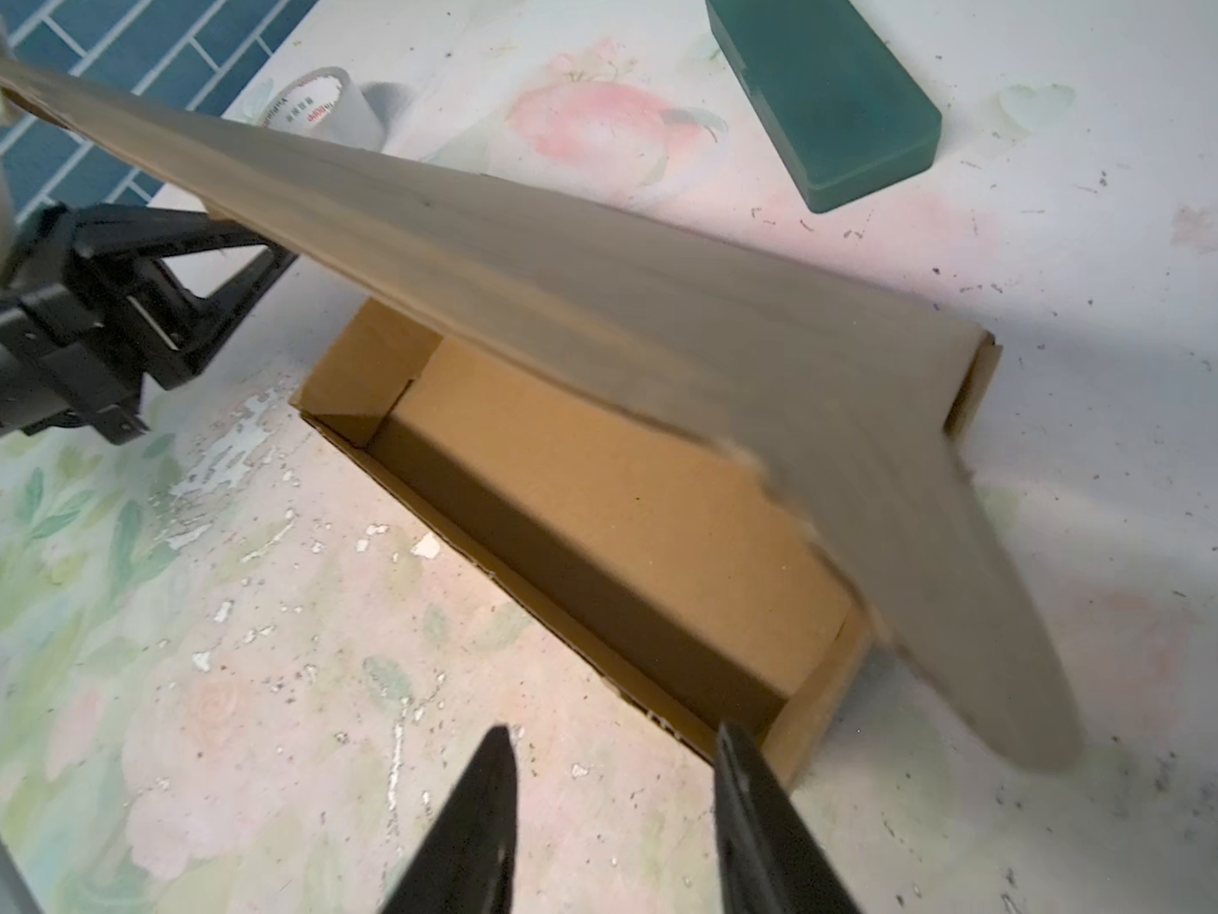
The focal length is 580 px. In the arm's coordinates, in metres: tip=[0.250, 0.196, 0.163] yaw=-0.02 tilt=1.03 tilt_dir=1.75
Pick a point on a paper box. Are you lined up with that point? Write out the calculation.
Paper box: pixel (596, 497)
Spot straight below the gripper: (730, 774)
Gap right in the picture ≈ -0.049 m
Gap up in the picture ≈ 0.109 m
Picture right, in the arm's axes = (cos(yaw), sin(yaw)) = (cos(-0.02), sin(-0.02)) = (1.000, -0.020)
Picture up, in the arm's axes = (-sin(yaw), cos(yaw)) = (0.020, 1.000)
Move = gap right · picture right + gap up · picture up = -0.049 · (1.000, -0.020) + 0.109 · (0.020, 1.000) = (-0.047, 0.110) m
Goal = tip + move = (0.250, 0.196) + (-0.047, 0.110) = (0.203, 0.306) m
Length of the move = √((-0.047)² + 0.110²) = 0.120 m
Lined up (within 0.02 m)? 0.120 ≥ 0.02, so no
